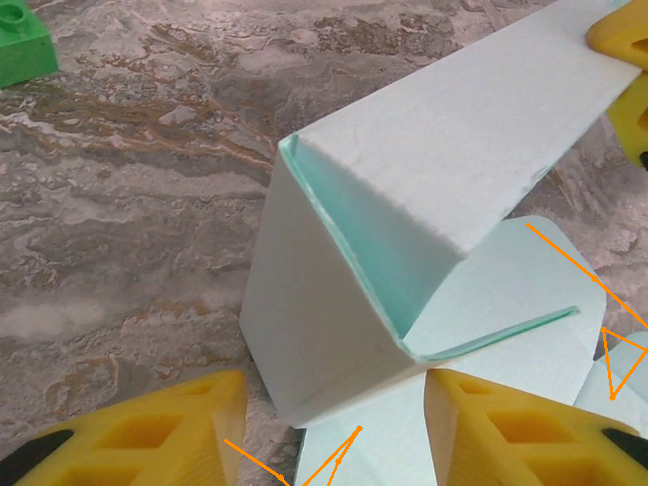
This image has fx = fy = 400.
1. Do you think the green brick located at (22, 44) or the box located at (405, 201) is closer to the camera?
the box
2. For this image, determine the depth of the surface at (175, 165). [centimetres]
about 16.8 cm
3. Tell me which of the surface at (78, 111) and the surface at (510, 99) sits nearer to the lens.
the surface at (510, 99)
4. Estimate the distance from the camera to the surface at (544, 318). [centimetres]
about 21.7 cm
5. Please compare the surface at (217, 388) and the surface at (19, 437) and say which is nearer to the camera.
the surface at (217, 388)
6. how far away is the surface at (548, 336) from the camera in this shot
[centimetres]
about 21.8 cm
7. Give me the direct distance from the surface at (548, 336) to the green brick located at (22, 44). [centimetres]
about 27.3 cm
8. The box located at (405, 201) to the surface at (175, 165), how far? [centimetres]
about 13.2 cm
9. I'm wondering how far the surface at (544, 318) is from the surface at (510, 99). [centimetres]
about 16.7 cm
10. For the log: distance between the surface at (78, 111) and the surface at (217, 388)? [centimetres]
about 14.0 cm
